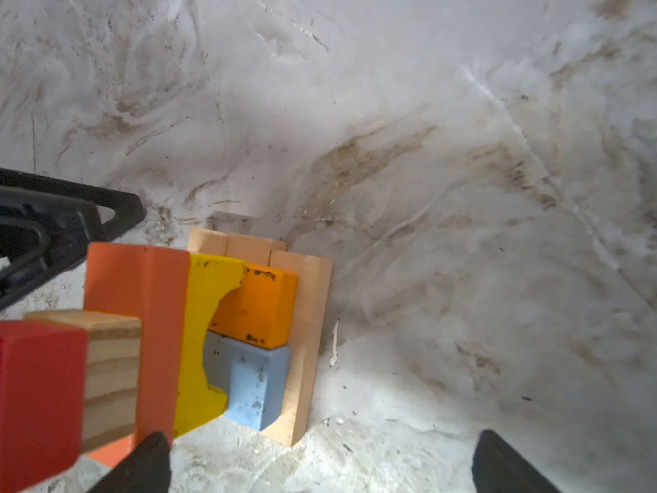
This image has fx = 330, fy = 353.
### How much lateral travel brings the tool tip in line with the red block at (43,351)?
[A] 58 mm right
[B] 58 mm left
[B] 58 mm left

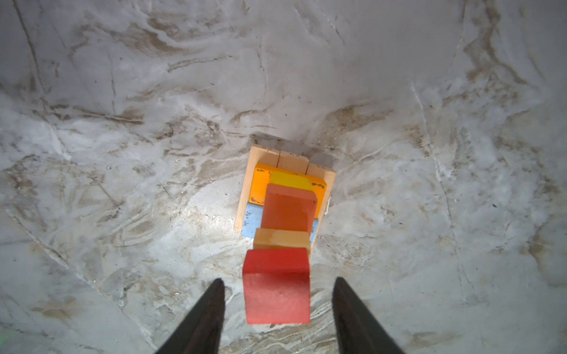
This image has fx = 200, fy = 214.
### How much lateral travel brings the tool tip in line with the yellow block at (268,237)?
4 mm left.

